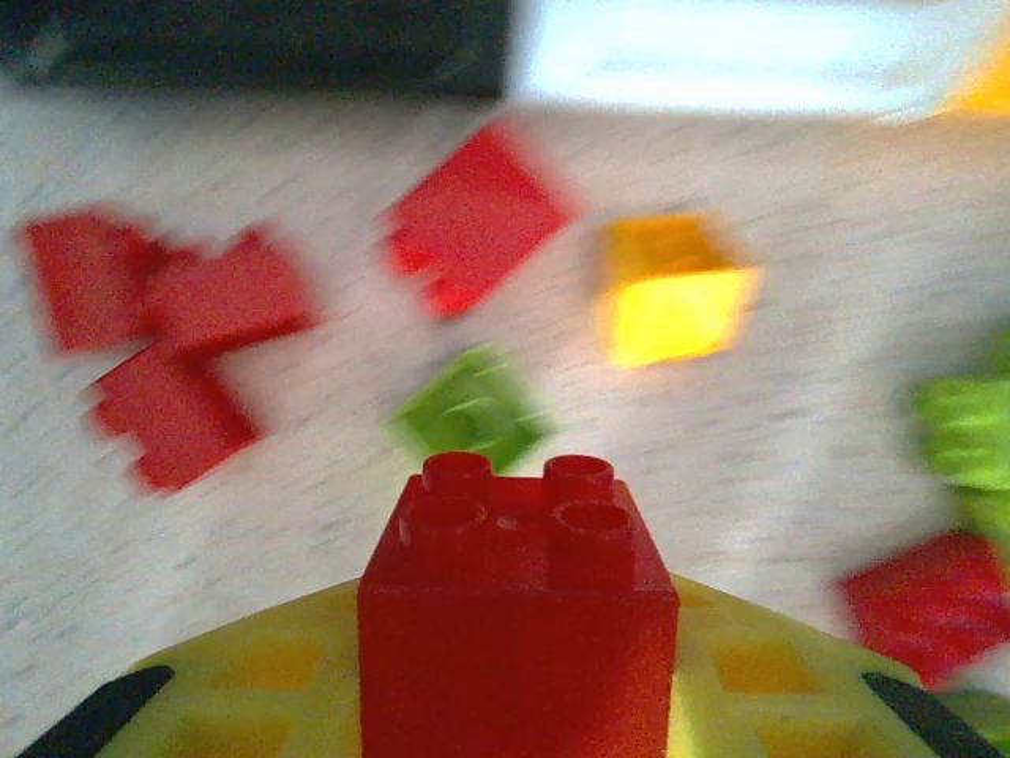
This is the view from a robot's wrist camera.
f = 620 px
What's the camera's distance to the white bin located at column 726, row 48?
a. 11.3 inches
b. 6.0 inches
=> b.
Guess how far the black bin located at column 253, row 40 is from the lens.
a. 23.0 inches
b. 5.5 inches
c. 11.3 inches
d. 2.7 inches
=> b.
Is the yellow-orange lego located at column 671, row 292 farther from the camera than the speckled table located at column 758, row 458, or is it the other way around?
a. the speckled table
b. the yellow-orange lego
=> a.
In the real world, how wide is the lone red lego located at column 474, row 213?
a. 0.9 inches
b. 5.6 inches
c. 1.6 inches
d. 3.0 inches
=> c.
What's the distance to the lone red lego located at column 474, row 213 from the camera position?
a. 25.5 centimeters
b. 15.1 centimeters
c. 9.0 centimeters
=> b.
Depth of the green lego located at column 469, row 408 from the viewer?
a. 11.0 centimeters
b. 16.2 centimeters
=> b.
